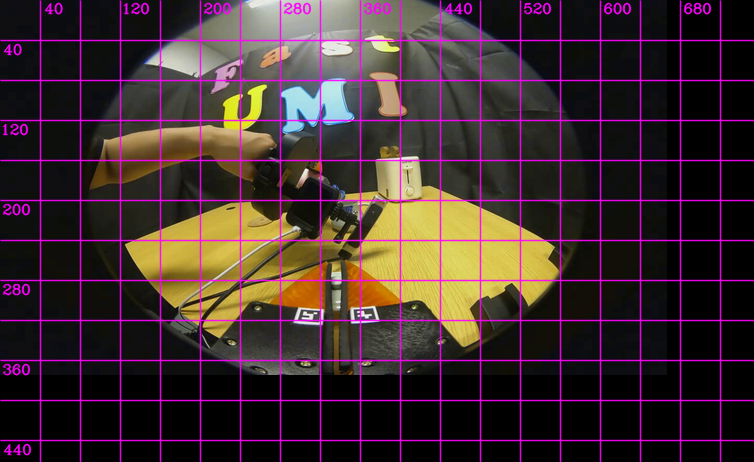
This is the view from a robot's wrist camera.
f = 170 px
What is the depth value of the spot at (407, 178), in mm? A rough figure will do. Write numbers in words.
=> four hundred ninety-one millimetres
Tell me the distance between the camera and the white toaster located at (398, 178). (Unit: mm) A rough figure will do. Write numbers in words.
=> five hundred millimetres
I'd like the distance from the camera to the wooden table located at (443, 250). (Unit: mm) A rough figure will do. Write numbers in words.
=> two hundred eleven millimetres
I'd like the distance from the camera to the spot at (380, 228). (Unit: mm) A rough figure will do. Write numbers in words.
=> three hundred forty-four millimetres
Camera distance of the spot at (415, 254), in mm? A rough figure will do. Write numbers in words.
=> two hundred twenty-three millimetres
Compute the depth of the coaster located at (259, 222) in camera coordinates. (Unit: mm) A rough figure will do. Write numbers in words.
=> four hundred seventy-seven millimetres
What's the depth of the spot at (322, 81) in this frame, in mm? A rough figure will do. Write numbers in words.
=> six hundred seventy-seven millimetres
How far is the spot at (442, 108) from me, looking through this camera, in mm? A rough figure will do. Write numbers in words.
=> five hundred ninety-five millimetres
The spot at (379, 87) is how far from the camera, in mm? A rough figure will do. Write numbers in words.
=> six hundred sixty-one millimetres
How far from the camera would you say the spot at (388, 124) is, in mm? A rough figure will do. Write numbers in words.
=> six hundred ninety-three millimetres
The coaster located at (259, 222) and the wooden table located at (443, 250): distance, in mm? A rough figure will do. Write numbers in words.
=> four hundred ninety millimetres
